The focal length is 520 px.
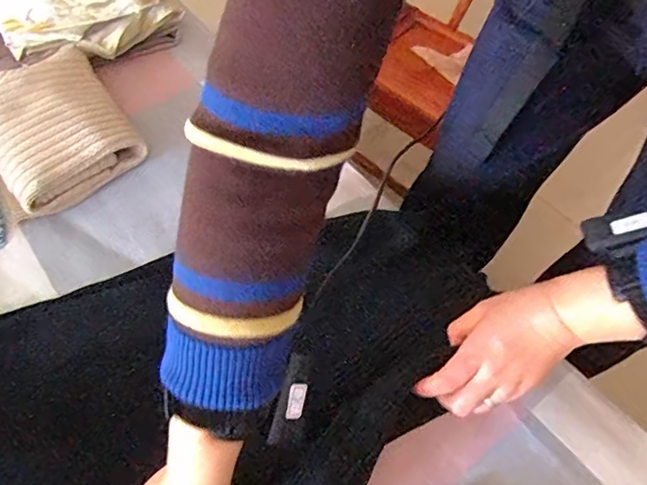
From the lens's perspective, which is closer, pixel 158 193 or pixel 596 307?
pixel 596 307

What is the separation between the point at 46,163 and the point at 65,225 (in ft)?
0.249

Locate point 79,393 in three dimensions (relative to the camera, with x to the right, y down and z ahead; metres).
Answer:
(-0.234, 0.144, 0.474)

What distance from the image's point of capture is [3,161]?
21.55 inches

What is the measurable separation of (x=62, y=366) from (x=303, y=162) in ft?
1.155

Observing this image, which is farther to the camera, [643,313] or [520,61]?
[520,61]

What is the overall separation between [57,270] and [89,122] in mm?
185

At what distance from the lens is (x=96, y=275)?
0.543 metres

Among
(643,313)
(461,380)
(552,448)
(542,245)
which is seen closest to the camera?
(643,313)

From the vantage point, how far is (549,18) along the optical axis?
51.8 centimetres

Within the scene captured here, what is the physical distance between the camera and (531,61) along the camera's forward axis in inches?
21.88

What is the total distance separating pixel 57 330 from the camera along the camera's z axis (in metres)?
0.497

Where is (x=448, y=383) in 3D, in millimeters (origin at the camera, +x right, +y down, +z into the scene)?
(97, 115, 462)

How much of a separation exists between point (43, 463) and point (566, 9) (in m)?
0.610

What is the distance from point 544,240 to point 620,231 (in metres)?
0.434

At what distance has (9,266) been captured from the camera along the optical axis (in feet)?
1.748

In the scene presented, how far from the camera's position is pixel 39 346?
0.487 m

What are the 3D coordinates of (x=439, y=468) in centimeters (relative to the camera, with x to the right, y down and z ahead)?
(9.8, 20.2, 50.4)

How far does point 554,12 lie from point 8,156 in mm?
580

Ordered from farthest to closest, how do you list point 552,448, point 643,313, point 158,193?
1. point 158,193
2. point 552,448
3. point 643,313

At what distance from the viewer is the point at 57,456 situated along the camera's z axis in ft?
1.460

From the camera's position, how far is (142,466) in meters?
0.445

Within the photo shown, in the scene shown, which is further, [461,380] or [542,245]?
[542,245]
